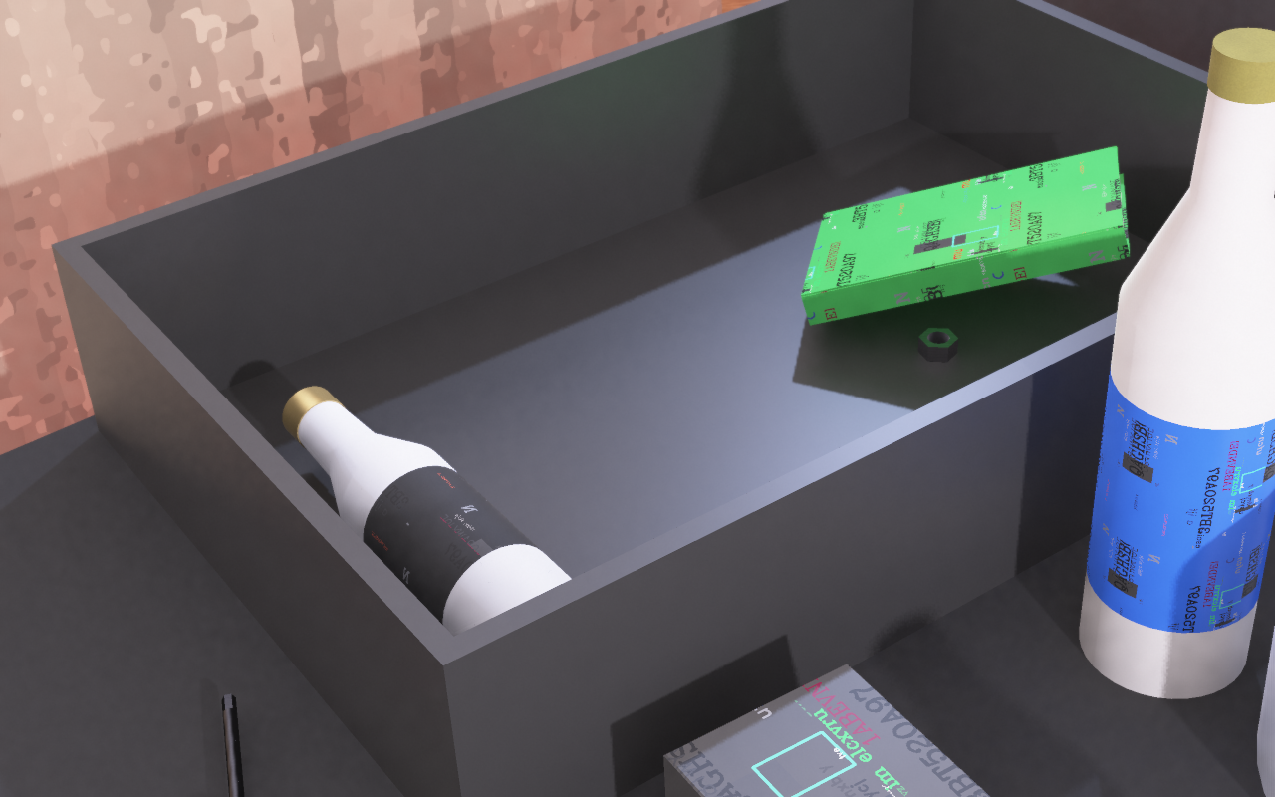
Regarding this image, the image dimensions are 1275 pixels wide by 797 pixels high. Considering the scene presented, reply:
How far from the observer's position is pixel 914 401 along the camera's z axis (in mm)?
1052

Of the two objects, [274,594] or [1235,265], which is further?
[274,594]

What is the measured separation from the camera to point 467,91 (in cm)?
138.3

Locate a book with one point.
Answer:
(968, 236)

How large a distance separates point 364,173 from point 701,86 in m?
0.24

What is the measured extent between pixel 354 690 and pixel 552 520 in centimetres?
17.6

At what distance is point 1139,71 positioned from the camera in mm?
1130

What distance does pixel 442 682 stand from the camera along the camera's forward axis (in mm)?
735

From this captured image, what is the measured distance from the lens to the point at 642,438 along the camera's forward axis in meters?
1.03

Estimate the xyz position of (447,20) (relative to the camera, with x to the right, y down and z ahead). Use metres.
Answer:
(-0.133, -0.264, 1.344)

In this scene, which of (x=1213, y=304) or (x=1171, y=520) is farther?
(x=1171, y=520)

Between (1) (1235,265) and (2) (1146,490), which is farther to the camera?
(2) (1146,490)

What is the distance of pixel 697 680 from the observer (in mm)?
825

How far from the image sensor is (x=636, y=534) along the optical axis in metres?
0.97

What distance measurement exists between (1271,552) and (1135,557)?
148mm

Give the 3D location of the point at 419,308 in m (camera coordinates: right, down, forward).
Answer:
(-0.130, -0.054, 1.148)

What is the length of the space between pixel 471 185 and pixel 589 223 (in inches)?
3.81

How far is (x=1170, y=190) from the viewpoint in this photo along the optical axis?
1145mm
